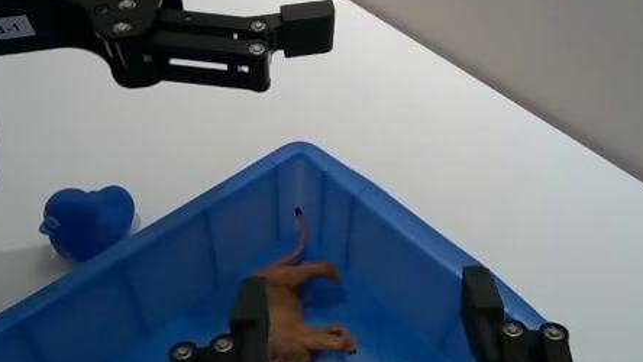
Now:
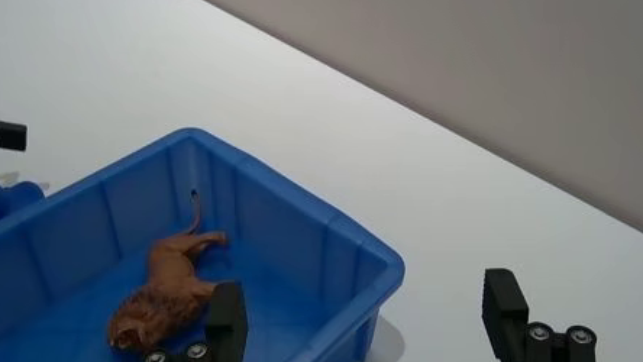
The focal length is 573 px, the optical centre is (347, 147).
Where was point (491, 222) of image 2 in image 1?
[628, 261]
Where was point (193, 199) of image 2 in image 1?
[297, 219]
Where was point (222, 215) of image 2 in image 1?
[329, 239]
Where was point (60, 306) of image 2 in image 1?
[153, 339]
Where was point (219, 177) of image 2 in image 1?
[332, 201]
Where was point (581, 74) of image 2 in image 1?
out of view
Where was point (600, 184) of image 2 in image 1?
out of view
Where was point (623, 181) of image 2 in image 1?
out of view
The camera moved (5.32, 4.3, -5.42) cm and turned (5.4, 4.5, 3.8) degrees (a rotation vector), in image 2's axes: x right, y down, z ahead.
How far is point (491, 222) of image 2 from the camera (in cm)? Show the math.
In image 1: (628, 261)
Lens distortion: small
Corrected for the turn = (628, 261) rotated by (-5.4, -4.5, -3.8) degrees = (588, 296)
Shift in x = 588 - 491 = 97 px
Pixels from centre = 588 - 347 = 241 px
Depth = (focal length * move right - pixels from centre * move ahead) / shift = (573 * 5.32 - 241 * (-5.42)) / 97 = (3048.36 - (-1306.22)) / 97 = 4354.58 / 97 = 44.9 cm
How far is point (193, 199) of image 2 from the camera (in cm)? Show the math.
In image 1: (297, 219)
Lens distortion: small
Corrected for the turn = (297, 219) rotated by (-5.4, -4.5, -3.8) degrees = (257, 280)
Shift in y = 280 - 199 = 81 px
Pixels from centre = 280 - 147 = 133 px
Depth = (focal length * move down - pixels from centre * move ahead) / shift = (573 * 4.3 - 133 * (-5.42)) / 81 = (2463.9 - (-720.86)) / 81 = 3184.76 / 81 = 39.3 cm
